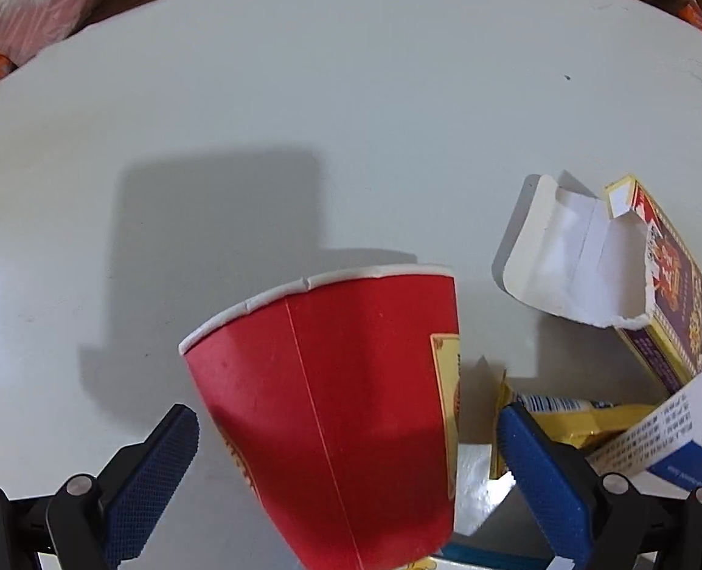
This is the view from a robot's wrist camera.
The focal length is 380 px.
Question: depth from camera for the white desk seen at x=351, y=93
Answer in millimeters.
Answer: Maybe 155 mm.

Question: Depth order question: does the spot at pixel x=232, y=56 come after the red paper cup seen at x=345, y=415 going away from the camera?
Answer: Yep.

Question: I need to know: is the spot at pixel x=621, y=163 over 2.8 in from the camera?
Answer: Yep.

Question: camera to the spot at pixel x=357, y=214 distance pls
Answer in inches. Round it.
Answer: 6 in from the camera.

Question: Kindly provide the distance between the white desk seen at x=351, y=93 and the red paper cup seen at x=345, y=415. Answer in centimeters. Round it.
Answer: My estimate is 14 cm.

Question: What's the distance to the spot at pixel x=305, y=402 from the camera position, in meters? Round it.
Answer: It's about 0.09 m away.

